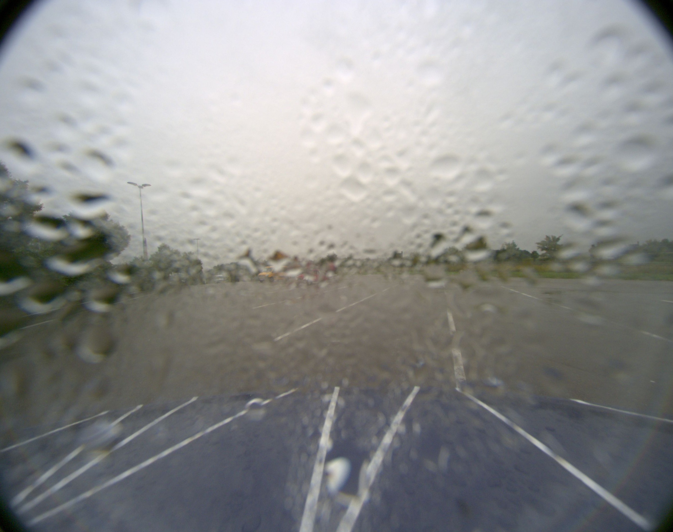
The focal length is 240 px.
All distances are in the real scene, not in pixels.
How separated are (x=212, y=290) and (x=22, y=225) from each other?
11.2 metres

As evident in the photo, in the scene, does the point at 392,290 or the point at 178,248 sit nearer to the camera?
the point at 392,290

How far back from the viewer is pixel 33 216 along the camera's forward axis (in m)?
9.50

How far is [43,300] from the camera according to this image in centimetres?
1045

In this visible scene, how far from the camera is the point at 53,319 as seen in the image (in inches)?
358

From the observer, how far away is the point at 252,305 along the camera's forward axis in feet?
37.1

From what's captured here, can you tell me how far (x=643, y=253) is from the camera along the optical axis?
7576cm

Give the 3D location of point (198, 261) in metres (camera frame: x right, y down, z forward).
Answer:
(-27.53, -1.37, 46.58)

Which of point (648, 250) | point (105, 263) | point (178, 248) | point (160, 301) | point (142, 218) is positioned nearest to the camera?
point (160, 301)

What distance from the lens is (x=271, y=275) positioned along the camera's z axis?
33393 millimetres

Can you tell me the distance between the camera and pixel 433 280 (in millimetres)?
23181

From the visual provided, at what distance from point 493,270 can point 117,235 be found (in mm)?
33686

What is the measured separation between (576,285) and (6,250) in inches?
1091

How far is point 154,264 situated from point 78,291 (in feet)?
44.2

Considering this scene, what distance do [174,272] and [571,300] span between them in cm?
4189

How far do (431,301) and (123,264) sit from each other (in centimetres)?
2629

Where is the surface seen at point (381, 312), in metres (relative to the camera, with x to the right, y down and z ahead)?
(1.55, 1.56, 8.48)

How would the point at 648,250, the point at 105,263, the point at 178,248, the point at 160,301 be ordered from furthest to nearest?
the point at 648,250
the point at 178,248
the point at 105,263
the point at 160,301

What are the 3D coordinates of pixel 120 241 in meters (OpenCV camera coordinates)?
(-14.38, -1.77, 15.60)

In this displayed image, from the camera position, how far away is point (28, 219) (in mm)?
9270

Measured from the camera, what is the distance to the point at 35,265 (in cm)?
1065

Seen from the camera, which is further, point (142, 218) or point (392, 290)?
point (142, 218)
